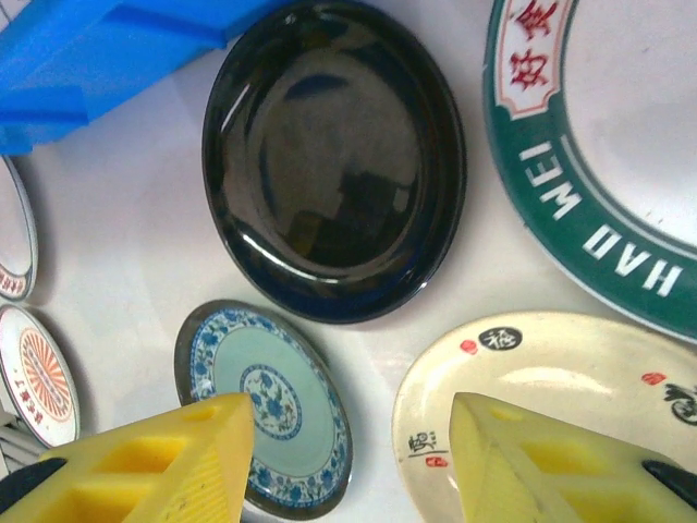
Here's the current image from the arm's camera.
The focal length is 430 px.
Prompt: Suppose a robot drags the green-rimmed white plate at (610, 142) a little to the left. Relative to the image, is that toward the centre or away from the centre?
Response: toward the centre

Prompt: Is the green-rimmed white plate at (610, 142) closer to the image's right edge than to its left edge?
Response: yes

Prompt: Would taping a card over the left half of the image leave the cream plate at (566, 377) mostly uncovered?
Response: yes

